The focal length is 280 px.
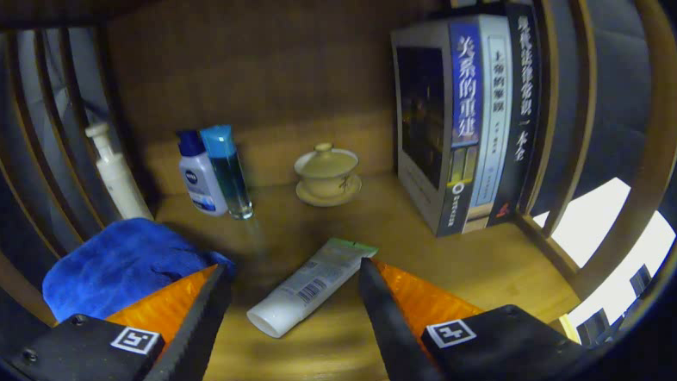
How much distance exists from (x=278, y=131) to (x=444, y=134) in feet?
0.838

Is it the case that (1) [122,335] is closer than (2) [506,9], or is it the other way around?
(1) [122,335]

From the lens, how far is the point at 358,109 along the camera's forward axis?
0.411 m

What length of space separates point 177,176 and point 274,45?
307mm

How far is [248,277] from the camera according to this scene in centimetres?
28.9

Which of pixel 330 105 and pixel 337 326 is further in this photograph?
pixel 330 105

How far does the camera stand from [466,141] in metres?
0.248

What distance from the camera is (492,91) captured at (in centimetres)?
21.9

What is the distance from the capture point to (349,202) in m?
0.409

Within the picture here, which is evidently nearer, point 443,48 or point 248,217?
point 443,48

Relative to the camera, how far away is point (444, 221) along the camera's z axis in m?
0.305

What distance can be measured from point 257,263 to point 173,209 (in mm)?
217

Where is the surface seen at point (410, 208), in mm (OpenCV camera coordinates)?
(99, 29, 380)

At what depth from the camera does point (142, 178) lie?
0.429 metres

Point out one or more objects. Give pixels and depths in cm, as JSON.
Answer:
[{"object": "saucer", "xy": [327, 202], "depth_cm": 38.7}, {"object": "countertop", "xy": [493, 265], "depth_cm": 26.4}, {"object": "pump bottle", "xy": [114, 175], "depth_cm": 30.0}, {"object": "blue cloth", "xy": [122, 270], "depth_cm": 19.8}, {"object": "white tube", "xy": [309, 287], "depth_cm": 23.5}, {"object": "slim blue-capped bottle", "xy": [227, 171], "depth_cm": 33.7}]

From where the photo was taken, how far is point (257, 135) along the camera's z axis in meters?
0.417

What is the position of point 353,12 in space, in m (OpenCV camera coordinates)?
(0.033, -0.283, 0.324)

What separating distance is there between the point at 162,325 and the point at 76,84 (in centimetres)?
40.5
